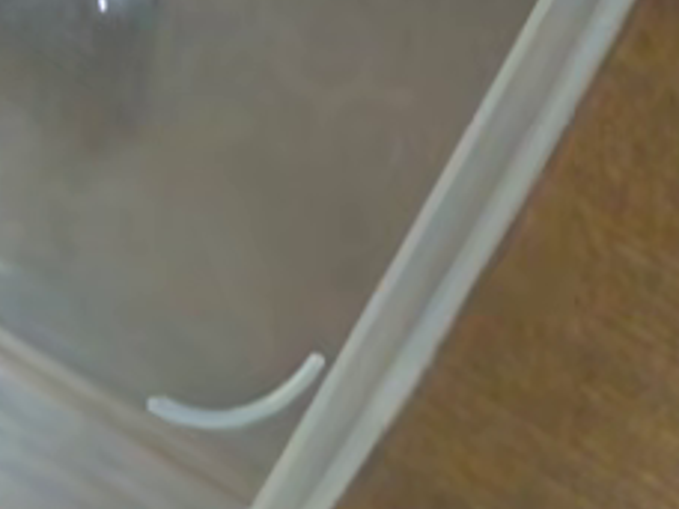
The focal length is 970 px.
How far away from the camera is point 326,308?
0.649 ft

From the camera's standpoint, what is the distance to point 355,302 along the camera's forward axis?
0.20 metres

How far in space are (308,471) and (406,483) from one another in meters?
0.02

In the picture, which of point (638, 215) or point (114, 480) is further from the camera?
point (114, 480)

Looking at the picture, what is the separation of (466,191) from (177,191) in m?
0.06

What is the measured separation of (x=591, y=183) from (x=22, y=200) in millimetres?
121

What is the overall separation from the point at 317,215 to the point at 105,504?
7.8 centimetres

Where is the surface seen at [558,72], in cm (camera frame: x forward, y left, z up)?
(18.8, -4.3, 3.5)

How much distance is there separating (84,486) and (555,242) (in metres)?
0.11

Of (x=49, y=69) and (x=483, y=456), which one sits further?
(x=49, y=69)

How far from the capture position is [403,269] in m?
0.19

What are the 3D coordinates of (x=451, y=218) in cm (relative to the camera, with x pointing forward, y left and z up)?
(19.2, -2.2, 0.7)

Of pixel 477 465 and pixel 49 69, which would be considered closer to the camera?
pixel 477 465

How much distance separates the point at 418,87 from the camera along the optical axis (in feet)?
0.64

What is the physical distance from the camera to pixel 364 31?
7.71 inches

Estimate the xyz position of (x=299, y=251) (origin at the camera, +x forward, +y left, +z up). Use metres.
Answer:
(0.199, 0.008, 0.000)

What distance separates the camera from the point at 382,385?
0.20 metres

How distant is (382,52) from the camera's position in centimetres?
19.5

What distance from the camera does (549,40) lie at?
18.8cm

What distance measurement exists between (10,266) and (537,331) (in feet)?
0.37

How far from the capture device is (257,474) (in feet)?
0.66
